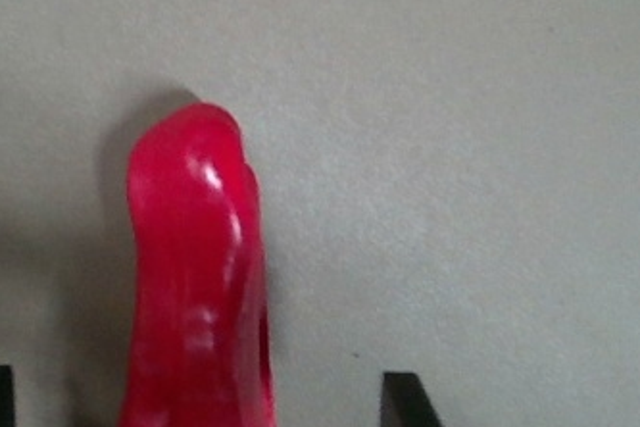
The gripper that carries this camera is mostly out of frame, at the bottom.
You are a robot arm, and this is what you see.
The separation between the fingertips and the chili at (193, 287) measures 0.039 m.
